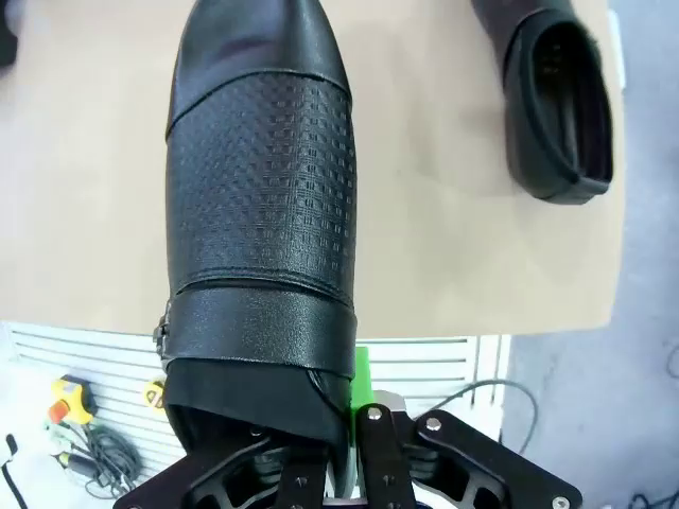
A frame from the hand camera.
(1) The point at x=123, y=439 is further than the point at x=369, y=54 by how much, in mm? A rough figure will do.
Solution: About 376 millimetres
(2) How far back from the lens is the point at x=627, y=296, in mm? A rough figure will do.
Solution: About 1171 millimetres
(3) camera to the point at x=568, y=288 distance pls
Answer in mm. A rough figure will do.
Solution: About 316 millimetres
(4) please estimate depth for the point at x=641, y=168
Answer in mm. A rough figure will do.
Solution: About 1051 millimetres
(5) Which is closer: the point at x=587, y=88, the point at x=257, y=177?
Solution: The point at x=257, y=177
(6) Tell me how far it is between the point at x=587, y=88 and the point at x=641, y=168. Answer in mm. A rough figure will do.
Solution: About 1255 millimetres
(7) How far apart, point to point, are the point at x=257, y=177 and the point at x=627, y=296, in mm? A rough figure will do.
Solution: About 1547 millimetres
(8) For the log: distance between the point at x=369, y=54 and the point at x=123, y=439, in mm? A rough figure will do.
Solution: About 818 millimetres
